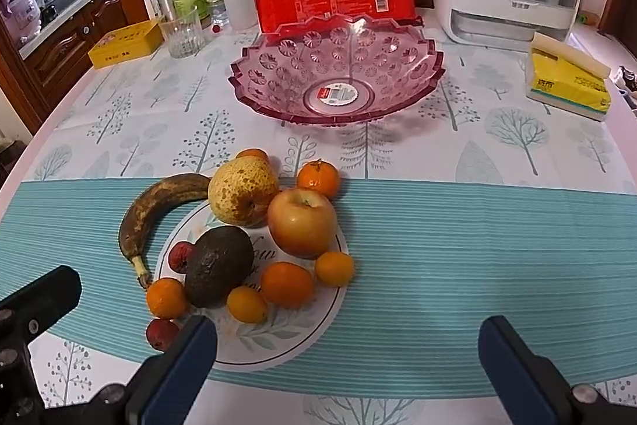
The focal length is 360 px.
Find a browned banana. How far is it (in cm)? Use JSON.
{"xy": [152, 212], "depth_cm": 36.0}
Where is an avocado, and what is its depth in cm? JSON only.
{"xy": [218, 266], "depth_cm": 29.4}
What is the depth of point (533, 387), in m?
0.07
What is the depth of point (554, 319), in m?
0.29
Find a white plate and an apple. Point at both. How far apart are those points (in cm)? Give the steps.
White plate: at (282, 343), depth ~ 29.7 cm
Apple: at (301, 222), depth ~ 30.4 cm
Gap in the image plane ~ 10.8 cm
Depth gap = 30.4 - 29.7 = 0.7 cm
Straight-line distance = sqrt(gap in the image plane**2 + depth gap**2) = sqrt(10.8**2 + 0.7**2) = 10.8 cm
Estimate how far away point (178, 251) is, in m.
0.32
